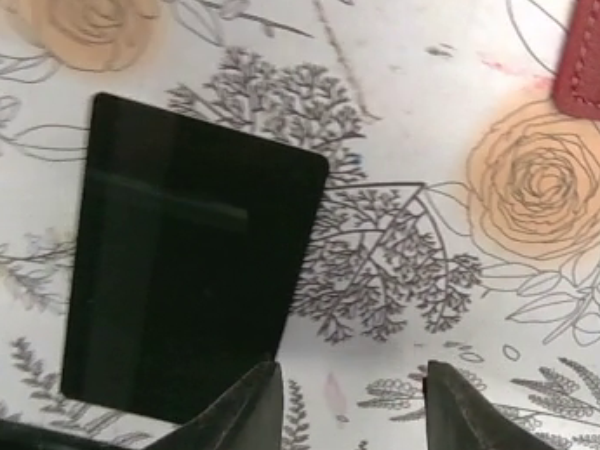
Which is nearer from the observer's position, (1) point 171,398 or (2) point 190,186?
(2) point 190,186

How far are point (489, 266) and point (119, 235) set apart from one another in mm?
89

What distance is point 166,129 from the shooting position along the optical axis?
0.511 feet

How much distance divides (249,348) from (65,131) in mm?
68

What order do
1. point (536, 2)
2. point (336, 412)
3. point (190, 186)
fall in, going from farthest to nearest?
point (336, 412), point (190, 186), point (536, 2)

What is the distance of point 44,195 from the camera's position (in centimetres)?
16.5

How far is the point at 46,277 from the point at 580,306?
133mm

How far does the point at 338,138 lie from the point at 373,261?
3.1cm

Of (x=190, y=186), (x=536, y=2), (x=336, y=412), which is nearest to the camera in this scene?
(x=536, y=2)

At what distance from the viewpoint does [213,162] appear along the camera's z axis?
6.21 inches

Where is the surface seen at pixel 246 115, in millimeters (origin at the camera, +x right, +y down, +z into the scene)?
(-11, -23, 153)

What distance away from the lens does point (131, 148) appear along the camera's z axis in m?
0.158

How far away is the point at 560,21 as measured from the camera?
0.458 feet

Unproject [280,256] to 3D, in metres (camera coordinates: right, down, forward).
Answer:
(-0.004, 0.008, 0.166)

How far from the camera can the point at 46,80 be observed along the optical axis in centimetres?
15.4

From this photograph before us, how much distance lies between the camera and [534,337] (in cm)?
16.9

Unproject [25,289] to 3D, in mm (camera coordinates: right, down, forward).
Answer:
(-68, 16, 175)

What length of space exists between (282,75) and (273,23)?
1.1 cm

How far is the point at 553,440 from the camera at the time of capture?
0.181 m

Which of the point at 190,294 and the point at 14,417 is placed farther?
the point at 14,417

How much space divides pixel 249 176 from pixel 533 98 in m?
0.065

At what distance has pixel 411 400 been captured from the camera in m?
0.180
